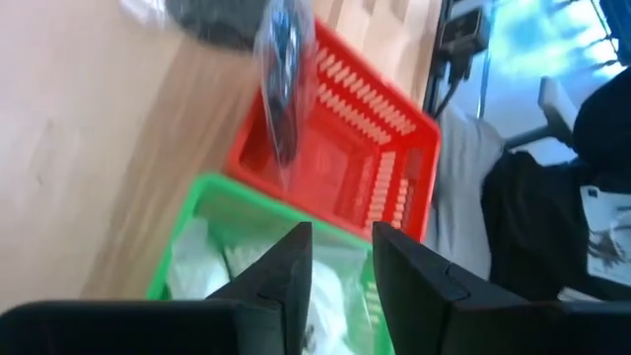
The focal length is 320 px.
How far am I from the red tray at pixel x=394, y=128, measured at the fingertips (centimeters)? 17.7 cm
